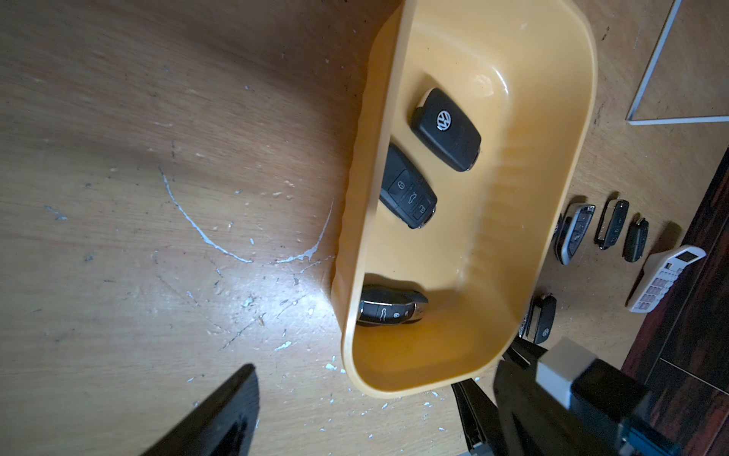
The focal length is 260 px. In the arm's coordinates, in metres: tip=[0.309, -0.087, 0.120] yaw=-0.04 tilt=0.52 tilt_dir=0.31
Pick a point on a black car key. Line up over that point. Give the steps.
Black car key: pixel (408, 198)
Spot straight below the gripper: (301, 261)
Gap right in the image ≈ 0.078 m
Gap up in the image ≈ 0.041 m
Image right, in the arm's axes = (cos(yaw), sin(yaw)) = (cos(-0.04), sin(-0.04)) = (0.999, -0.040)
Image up, in the arm's axes = (-sin(yaw), cos(yaw)) = (0.040, 0.999)
Move = gap right × image right + gap up × image up = 0.078 × (0.999, -0.040) + 0.041 × (0.040, 0.999) = (0.080, 0.038) m
Goal = tip + move = (0.309, -0.087) + (0.080, 0.038) = (0.389, -0.049) m
Length of the move = √(0.080² + 0.038²) = 0.089 m
Already lined up (within 0.02 m)? 0.089 ≥ 0.02, so no
